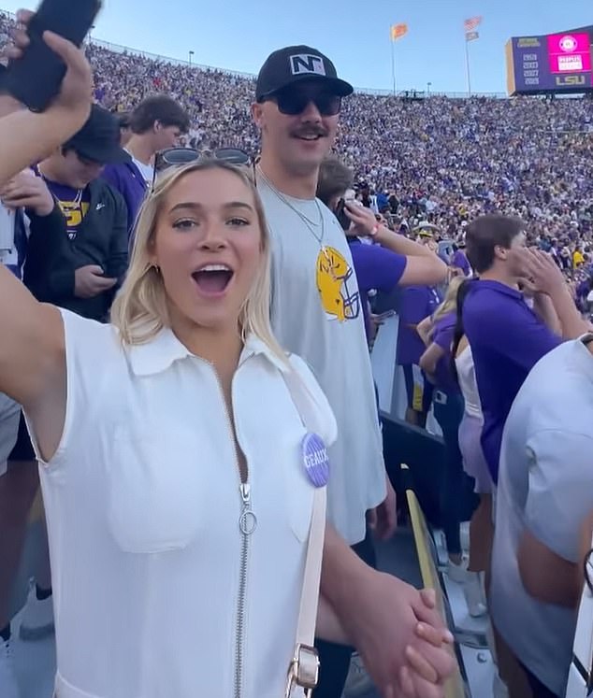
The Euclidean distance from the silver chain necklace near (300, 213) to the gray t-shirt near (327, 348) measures 0.28 metres.
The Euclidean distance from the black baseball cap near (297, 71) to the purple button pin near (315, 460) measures 0.90 metres.
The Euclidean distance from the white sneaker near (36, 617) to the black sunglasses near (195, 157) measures 1.19 metres.
